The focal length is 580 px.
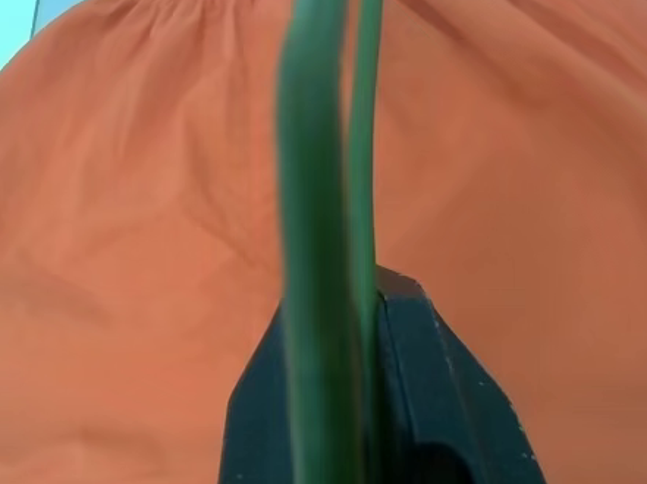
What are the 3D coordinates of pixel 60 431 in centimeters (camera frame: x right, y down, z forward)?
(-11.1, 8.0, 23.4)

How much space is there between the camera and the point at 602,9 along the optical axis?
0.790ft

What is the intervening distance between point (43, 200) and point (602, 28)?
259mm

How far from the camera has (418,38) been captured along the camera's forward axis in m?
0.270

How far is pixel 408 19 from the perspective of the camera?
275 mm

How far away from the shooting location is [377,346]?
0.238ft

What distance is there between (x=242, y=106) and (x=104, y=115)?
72mm

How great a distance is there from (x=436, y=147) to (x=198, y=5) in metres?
0.154

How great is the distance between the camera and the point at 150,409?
0.234m

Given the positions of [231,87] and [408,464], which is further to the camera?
[231,87]

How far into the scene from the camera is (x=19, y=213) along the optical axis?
0.273m

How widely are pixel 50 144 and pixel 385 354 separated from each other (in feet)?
0.875

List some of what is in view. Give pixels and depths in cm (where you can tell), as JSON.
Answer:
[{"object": "wire", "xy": [320, 192]}, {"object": "shorts", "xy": [87, 266], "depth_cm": 25.7}]

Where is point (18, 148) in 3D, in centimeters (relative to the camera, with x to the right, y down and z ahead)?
(-15.6, -4.8, 28.6)

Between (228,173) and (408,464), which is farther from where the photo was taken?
(228,173)

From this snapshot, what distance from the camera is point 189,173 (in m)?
0.263

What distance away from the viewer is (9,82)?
30.0 centimetres
